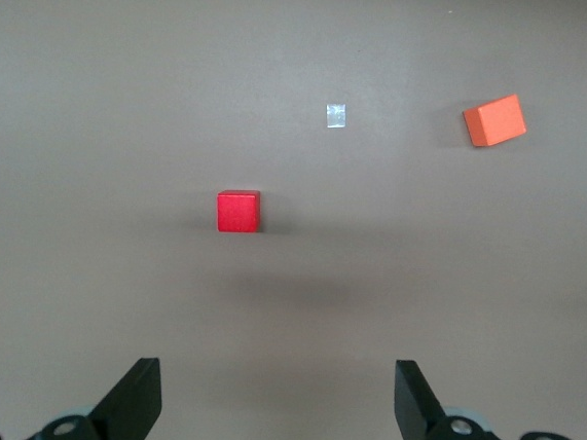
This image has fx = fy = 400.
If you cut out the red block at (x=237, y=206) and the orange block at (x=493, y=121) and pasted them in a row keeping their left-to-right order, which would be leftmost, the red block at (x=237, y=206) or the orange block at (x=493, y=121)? the red block
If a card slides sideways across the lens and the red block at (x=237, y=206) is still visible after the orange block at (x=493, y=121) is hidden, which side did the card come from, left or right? right
